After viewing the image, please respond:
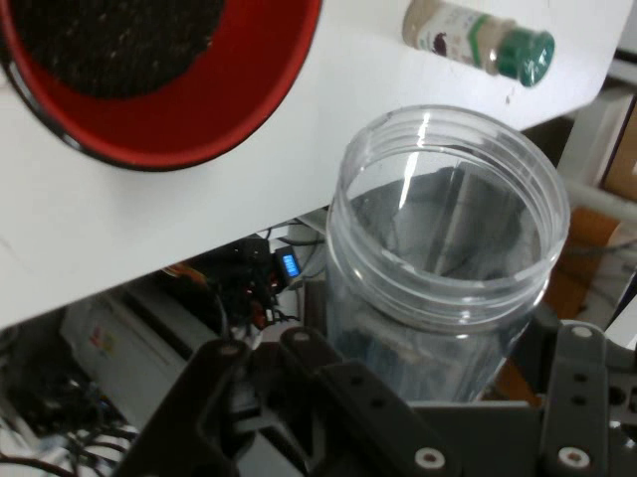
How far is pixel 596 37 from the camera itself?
2.380ft

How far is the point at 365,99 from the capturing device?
0.45 meters

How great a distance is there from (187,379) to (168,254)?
0.852 feet

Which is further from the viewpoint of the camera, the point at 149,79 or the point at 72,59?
the point at 149,79

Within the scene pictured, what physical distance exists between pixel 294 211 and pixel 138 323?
330 mm

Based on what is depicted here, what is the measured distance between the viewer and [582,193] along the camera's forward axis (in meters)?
1.15

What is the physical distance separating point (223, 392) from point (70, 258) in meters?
0.23

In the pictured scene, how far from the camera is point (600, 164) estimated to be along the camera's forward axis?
122.8 centimetres

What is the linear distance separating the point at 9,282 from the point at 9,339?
473 millimetres

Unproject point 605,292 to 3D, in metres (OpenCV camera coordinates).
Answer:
(0.571, 0.110, 1.214)

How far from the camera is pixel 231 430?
0.13 m

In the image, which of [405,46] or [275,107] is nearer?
[275,107]

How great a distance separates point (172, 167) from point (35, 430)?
0.62 metres

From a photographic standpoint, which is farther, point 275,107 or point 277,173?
point 277,173

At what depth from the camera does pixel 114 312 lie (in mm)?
704

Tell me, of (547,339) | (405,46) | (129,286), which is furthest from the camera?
(129,286)

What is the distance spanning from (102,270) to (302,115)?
165mm

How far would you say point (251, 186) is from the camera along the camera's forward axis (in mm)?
403

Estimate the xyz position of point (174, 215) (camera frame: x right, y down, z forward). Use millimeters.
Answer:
(-88, -14, 365)

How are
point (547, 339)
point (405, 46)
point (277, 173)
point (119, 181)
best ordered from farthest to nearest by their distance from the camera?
point (405, 46) > point (277, 173) > point (119, 181) > point (547, 339)

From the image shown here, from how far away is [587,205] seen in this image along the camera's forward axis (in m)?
1.15

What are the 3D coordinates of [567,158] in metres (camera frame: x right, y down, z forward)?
(0.499, -0.160, 1.220)

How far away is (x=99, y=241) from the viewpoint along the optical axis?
33.4cm
